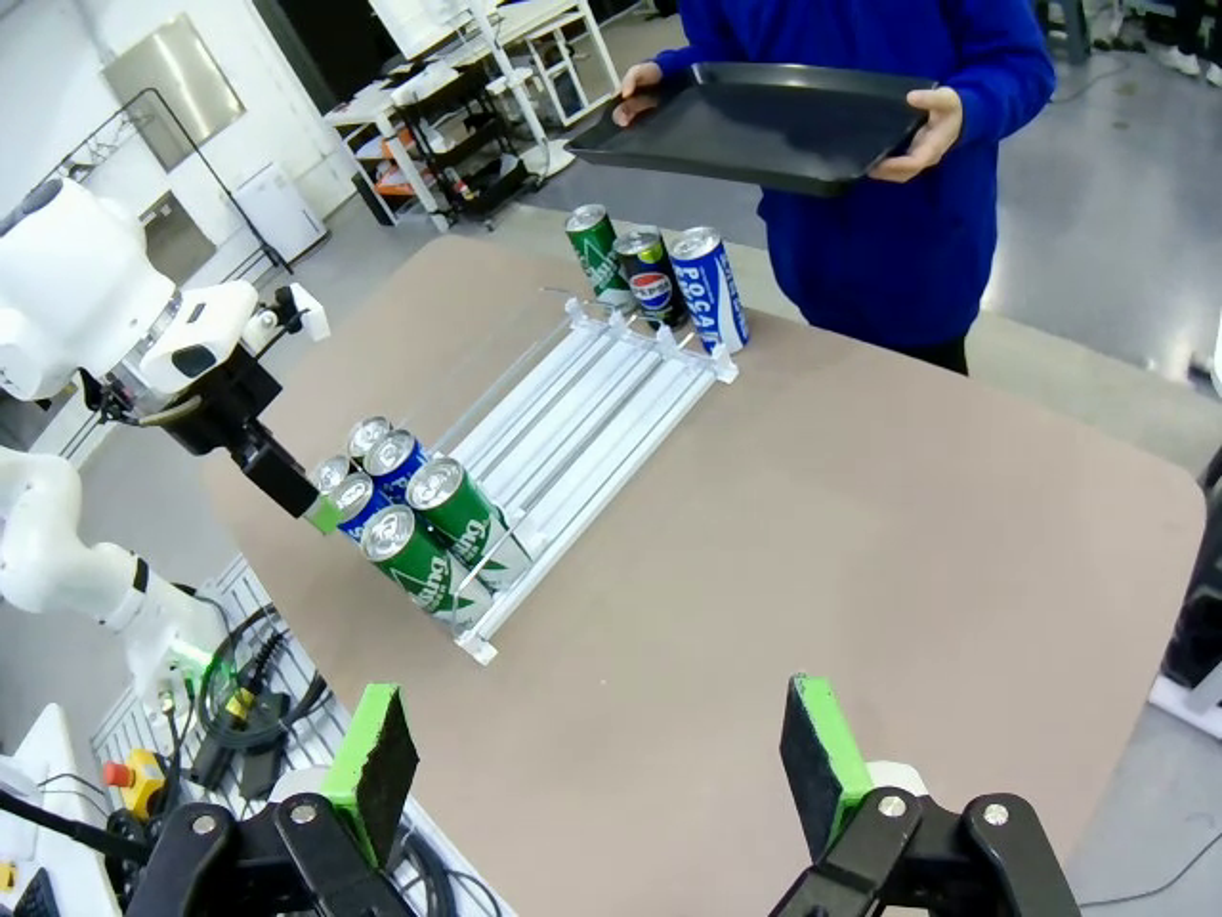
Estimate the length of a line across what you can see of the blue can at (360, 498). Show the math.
Physical span ~ 4.6 cm
Endpoints: (338, 525), (373, 484)
Span in the image = sqrt((373 - 338)**2 + (525 - 484)**2) = 54 px
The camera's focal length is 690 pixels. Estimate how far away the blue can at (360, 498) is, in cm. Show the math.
Depth = focal length * physical span / span in the image = 690 * 4.6 / 54 = 58.8 cm
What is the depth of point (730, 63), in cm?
68.2
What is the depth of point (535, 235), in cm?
285.6
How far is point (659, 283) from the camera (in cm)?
71.4
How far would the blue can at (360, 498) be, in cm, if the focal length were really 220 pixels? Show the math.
Depth = focal length * physical span / span in the image = 220 * 4.6 / 54 = 18.7 cm
